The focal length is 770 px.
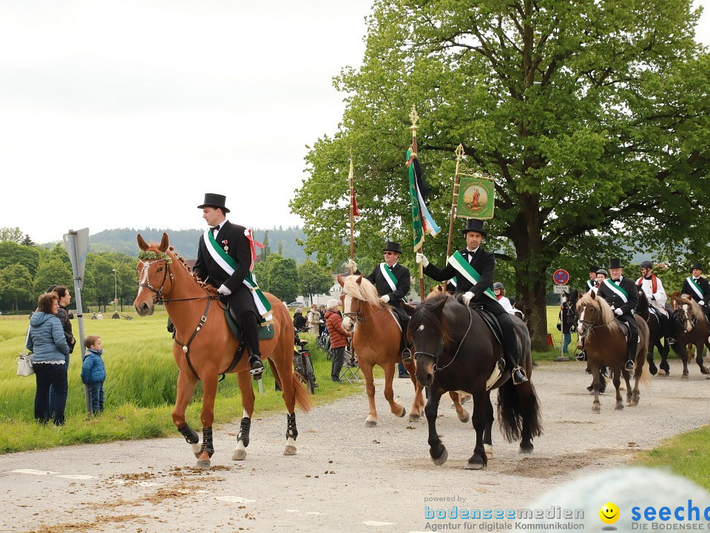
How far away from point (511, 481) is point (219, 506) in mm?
3053

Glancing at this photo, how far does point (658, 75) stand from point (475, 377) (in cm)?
2172

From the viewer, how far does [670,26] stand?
2711 centimetres

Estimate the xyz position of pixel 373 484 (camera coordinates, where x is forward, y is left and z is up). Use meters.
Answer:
(7.81, -0.19, -2.20)

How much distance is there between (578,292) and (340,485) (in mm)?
20592

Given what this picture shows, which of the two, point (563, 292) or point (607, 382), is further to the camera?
point (563, 292)

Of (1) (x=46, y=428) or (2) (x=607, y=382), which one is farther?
(2) (x=607, y=382)

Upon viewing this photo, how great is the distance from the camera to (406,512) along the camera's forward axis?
6.41 m

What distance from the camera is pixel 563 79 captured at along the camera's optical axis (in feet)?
86.6

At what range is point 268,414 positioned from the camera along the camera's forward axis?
14.4 metres

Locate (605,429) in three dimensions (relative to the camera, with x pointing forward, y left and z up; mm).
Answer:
(12332, -4023, -2621)

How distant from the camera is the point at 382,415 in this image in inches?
559

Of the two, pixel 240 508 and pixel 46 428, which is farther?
pixel 46 428

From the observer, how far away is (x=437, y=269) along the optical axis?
10541 mm

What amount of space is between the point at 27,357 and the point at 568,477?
26.7ft

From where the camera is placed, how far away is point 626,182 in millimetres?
25999

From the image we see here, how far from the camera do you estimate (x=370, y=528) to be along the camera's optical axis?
19.4 feet

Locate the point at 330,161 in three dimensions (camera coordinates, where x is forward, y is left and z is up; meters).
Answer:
(28.68, 0.89, 3.91)

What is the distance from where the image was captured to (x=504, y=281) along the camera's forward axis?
29.1m

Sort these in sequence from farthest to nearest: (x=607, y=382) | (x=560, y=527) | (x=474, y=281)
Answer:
(x=607, y=382) → (x=474, y=281) → (x=560, y=527)

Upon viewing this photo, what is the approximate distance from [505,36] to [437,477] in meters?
23.2

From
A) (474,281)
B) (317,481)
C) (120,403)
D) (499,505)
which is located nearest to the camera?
(499,505)

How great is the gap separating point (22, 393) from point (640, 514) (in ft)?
41.7
